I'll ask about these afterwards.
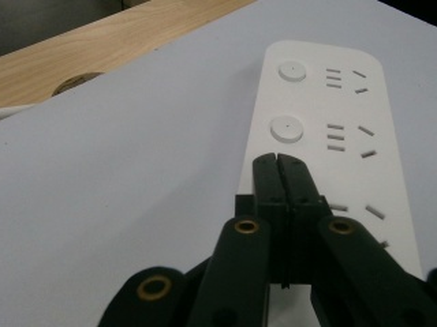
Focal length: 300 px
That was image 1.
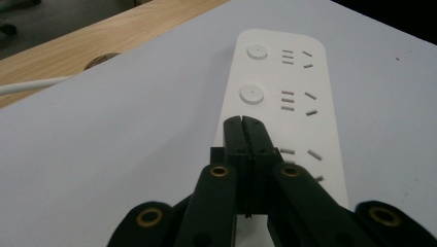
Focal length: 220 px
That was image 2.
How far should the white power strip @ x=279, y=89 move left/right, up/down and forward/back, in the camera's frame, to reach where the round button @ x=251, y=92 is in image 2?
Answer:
Left: 0.7 in, then down: 0.1 in, then back: 0.2 in
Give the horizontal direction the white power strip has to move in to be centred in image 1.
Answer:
Left
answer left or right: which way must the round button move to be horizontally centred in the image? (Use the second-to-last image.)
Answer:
Left
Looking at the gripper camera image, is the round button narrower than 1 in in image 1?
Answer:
Yep
